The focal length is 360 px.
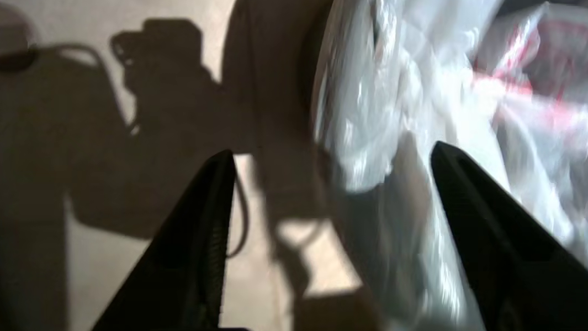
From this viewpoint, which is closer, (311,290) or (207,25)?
(207,25)

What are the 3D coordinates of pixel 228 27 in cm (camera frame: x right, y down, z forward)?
(-6.5, -13.9, 36.4)

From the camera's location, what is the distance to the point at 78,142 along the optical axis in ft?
1.230

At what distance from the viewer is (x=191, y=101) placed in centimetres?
37.8

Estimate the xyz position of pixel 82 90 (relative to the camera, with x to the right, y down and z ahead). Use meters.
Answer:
(-0.212, -0.075, 0.362)

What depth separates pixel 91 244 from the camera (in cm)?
40.7

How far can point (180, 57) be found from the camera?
36.5 centimetres

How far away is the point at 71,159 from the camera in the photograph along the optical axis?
0.379 meters

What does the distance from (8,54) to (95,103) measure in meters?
0.086

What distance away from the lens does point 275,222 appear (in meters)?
0.428

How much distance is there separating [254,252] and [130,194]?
0.156m

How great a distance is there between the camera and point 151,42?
1.177 feet

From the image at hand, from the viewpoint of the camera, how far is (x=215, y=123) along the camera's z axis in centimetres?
38.7

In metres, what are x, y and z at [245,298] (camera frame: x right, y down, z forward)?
(-0.061, 0.167, 0.450)

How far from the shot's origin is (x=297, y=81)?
0.385m

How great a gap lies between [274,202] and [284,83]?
13.6cm

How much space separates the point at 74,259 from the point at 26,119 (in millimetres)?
162

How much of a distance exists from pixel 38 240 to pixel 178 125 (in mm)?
204

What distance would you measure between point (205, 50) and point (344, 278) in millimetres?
325

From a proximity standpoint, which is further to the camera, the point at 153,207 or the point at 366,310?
the point at 366,310

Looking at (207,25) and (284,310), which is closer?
(207,25)
